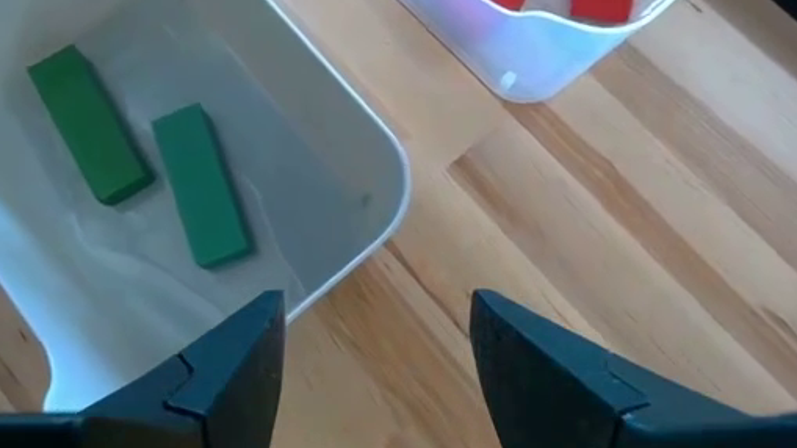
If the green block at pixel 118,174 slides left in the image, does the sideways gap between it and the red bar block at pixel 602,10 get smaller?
No.

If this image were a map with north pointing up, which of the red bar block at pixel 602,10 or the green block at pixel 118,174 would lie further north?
The red bar block.

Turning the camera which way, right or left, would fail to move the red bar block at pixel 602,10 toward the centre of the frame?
Left.

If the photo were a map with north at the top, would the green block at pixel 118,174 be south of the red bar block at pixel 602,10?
Yes.

